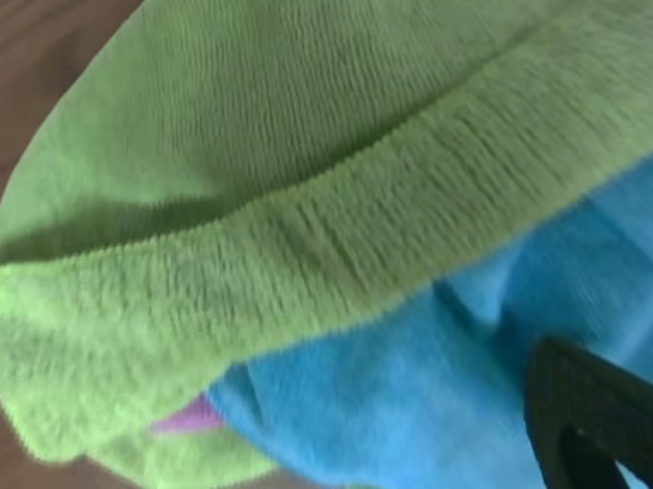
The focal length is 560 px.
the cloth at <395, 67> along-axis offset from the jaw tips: 9cm.
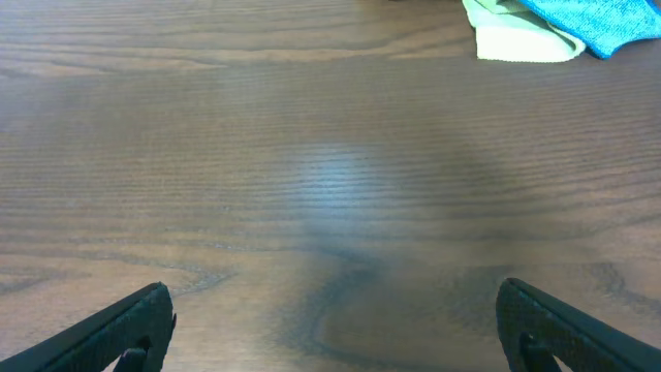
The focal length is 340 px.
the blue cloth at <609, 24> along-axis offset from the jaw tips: 21cm.
